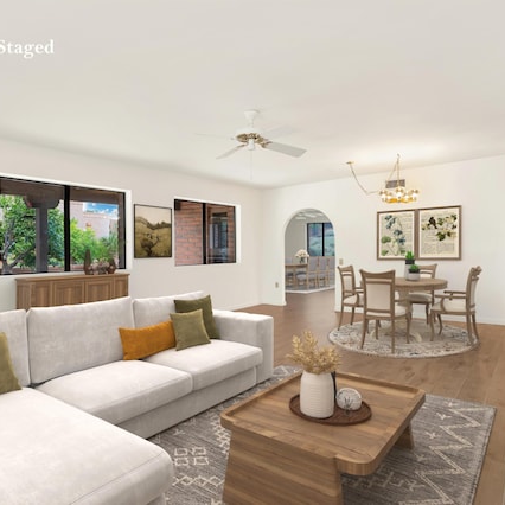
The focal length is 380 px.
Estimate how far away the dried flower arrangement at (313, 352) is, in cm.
207.4
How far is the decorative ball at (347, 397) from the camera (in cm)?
212.7
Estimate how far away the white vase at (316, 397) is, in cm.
205.9
